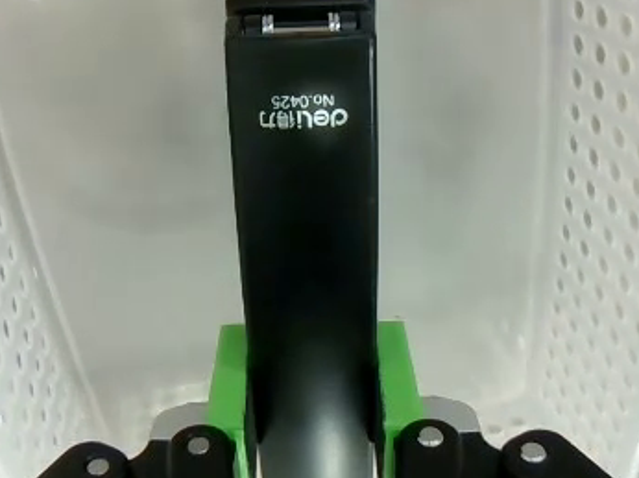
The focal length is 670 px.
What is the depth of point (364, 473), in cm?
15.0
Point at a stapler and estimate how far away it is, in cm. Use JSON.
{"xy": [307, 274], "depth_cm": 13.5}
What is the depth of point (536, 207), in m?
0.24
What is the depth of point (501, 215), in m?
0.24
